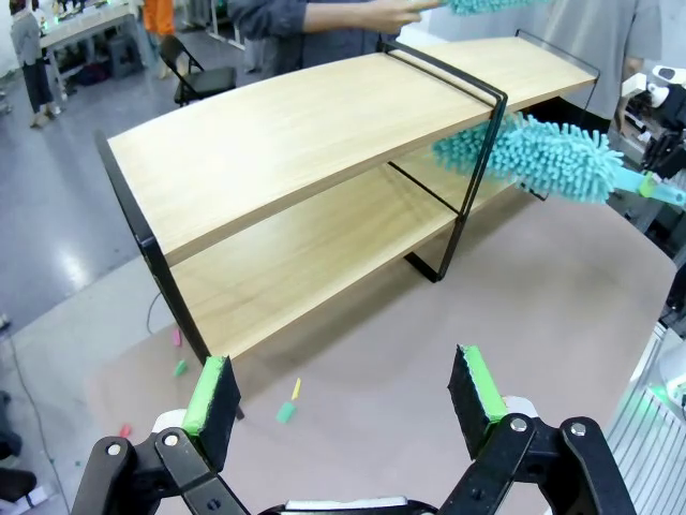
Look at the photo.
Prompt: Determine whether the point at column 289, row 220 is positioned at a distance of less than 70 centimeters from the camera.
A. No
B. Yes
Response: B.

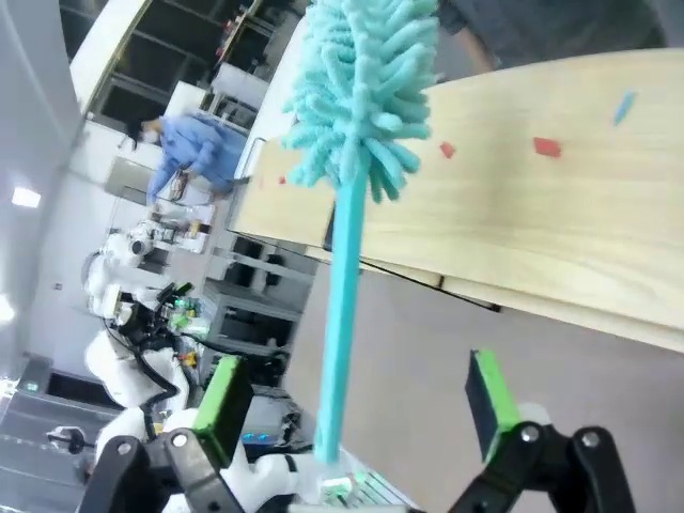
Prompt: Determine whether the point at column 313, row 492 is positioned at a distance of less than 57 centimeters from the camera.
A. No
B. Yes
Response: A.

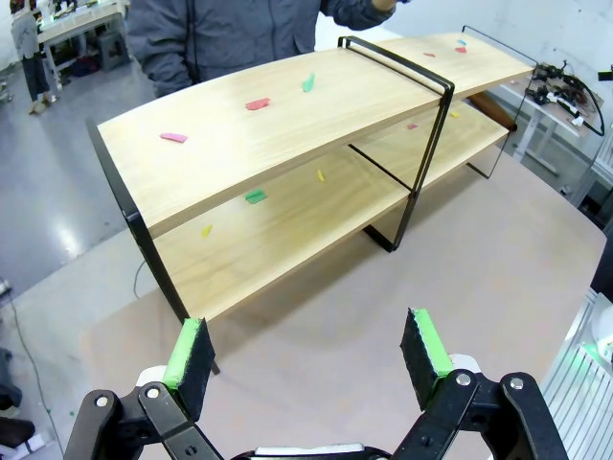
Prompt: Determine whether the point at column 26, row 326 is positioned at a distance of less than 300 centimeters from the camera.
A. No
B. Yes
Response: B.

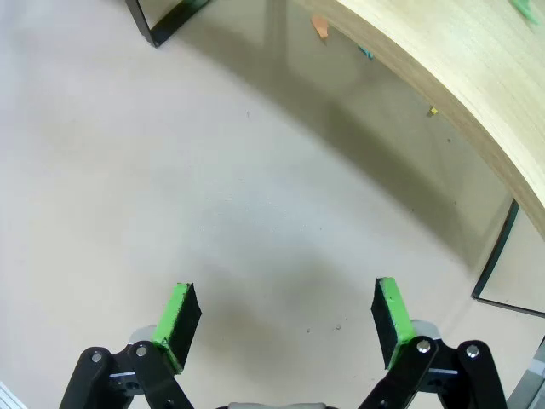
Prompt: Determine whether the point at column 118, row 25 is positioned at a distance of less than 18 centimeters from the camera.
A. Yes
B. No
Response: B.

